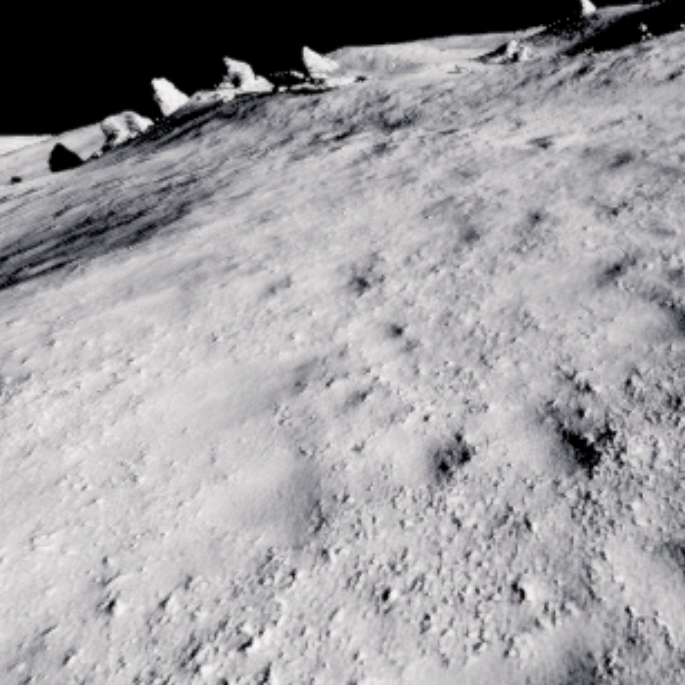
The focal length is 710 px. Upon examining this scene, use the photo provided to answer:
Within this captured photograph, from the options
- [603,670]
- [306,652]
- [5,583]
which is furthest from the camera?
[5,583]

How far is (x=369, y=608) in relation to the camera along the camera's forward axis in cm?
465

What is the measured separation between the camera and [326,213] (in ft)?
40.9

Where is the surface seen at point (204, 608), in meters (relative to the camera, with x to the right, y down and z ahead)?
(-0.87, 1.72, 4.94)

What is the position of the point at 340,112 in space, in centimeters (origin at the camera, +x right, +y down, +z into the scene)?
(1, -951, 2915)

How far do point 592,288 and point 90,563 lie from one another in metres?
5.66

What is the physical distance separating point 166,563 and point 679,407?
164 inches

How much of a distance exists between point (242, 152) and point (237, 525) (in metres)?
20.4

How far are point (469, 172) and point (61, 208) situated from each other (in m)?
12.4

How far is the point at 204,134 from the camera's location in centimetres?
3157

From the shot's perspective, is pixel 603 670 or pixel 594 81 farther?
pixel 594 81

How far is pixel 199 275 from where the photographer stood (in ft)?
33.1

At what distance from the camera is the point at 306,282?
930 centimetres

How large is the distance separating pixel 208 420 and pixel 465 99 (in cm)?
2254

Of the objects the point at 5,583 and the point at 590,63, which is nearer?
the point at 5,583

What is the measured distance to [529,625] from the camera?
169 inches

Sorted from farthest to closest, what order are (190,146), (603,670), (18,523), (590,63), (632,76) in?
(190,146) > (590,63) > (632,76) > (18,523) > (603,670)

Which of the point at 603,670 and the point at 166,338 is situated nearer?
the point at 603,670

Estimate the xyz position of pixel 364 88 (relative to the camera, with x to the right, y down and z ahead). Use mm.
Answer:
(1130, -11811, 32521)

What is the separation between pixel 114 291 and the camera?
32.7ft

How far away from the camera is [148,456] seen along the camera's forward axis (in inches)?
257

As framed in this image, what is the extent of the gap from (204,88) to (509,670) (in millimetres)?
65275

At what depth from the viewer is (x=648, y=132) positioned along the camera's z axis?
14.9 meters
